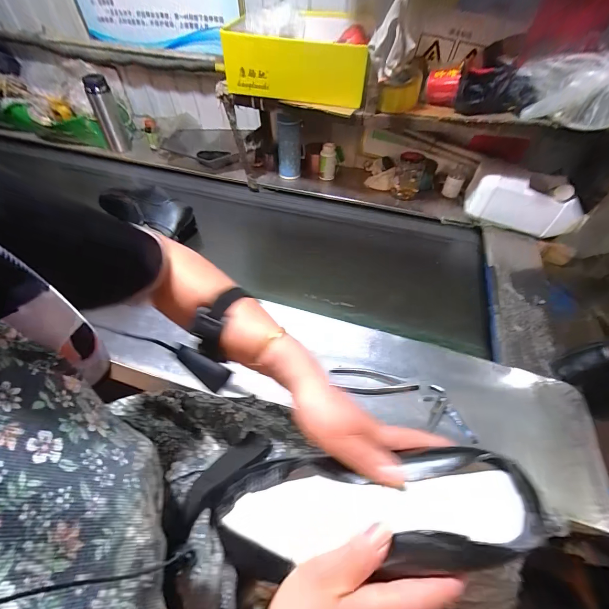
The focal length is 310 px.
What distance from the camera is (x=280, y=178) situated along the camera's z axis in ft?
3.435

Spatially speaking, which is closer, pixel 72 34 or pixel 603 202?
pixel 603 202

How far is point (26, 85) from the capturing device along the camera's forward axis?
1.114 meters

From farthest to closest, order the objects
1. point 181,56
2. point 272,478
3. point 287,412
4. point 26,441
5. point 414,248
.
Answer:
point 181,56, point 414,248, point 287,412, point 272,478, point 26,441

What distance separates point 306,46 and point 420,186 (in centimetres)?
52.4

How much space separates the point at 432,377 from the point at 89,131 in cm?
134.3

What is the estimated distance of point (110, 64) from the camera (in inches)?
42.44

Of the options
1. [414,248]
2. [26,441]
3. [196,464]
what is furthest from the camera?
[414,248]

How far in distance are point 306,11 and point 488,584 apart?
1179 mm

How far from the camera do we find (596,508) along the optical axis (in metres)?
0.434

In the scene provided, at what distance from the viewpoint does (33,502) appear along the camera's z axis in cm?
14.5

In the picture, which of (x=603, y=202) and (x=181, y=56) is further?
(x=181, y=56)

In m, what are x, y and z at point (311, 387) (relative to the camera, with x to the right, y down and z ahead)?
(0.006, 0.074, 0.283)

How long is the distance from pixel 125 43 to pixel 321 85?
722 mm

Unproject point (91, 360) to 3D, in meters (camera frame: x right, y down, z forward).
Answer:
(-0.161, 0.042, 0.237)

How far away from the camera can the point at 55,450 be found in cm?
16.2

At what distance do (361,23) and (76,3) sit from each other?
2.897 ft

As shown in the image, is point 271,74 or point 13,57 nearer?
point 271,74

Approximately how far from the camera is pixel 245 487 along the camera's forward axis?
0.978ft

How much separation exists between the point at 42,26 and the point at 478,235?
1579 mm

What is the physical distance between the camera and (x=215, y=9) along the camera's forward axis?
2.798ft

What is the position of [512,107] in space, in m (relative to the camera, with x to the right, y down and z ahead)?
(0.468, -0.442, 0.705)

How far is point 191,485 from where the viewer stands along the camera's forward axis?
0.322 meters
